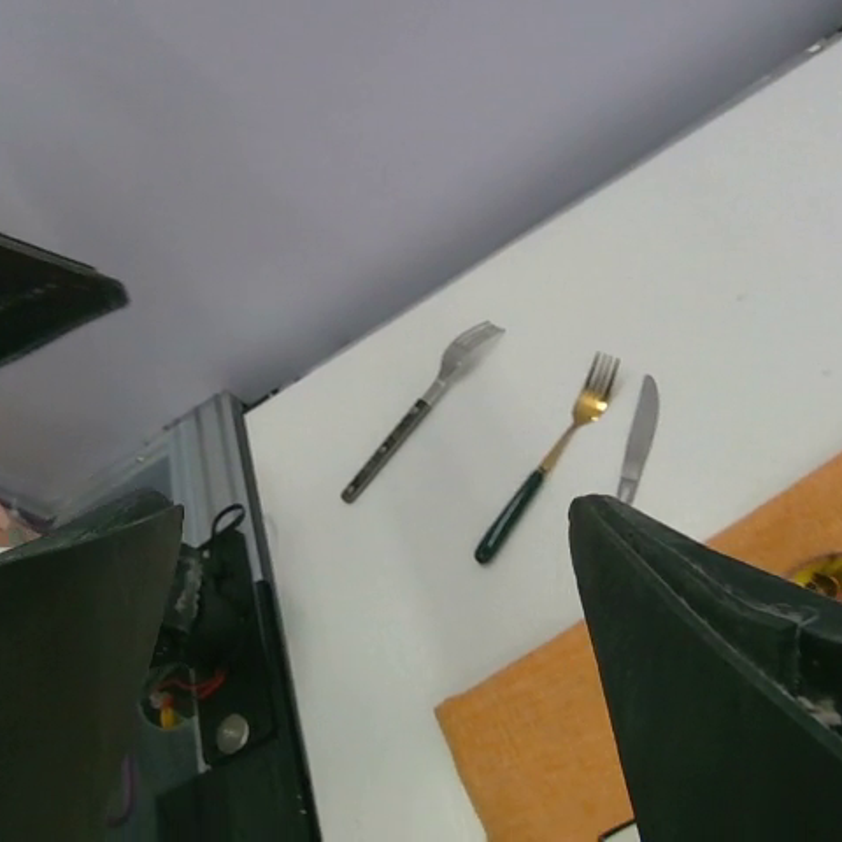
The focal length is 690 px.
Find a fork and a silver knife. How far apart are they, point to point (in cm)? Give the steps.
Fork: pixel (592, 402), depth ≈ 55.0 cm
Silver knife: pixel (642, 430), depth ≈ 51.9 cm
Offset across the image ≈ 3.6 cm
Depth offset = 55.0 - 51.9 = 3.1 cm
Total distance = √(offset across the image² + depth offset²) = √(3.6² + 3.1²) = 4.8 cm
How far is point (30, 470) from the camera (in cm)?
80.8
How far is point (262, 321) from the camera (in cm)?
74.3
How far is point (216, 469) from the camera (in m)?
0.730
